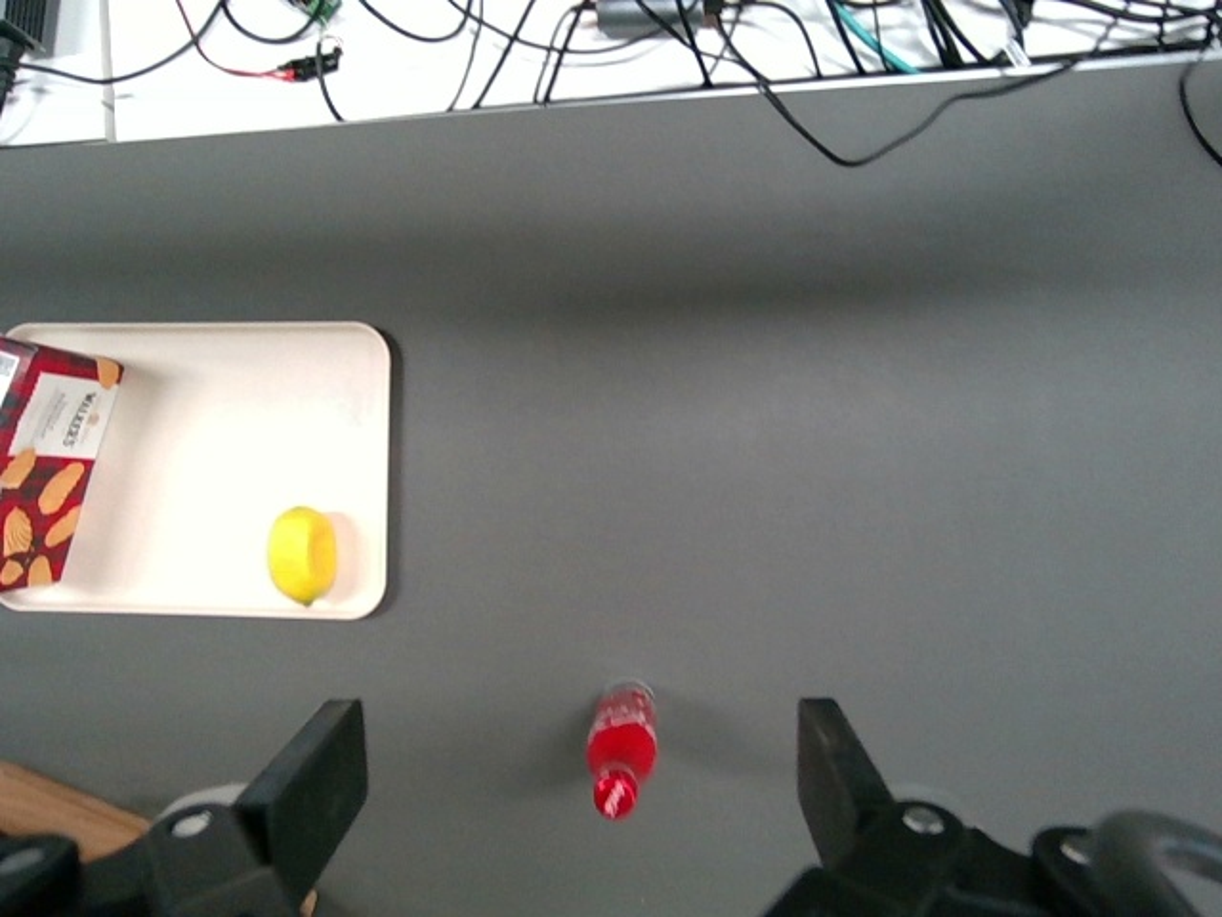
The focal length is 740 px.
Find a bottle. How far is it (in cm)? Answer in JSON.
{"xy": [621, 746], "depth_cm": 52.7}
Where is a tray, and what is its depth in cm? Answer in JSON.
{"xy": [243, 421], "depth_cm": 67.7}
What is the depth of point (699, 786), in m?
0.640
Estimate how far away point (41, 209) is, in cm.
70.1
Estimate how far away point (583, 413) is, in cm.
66.0
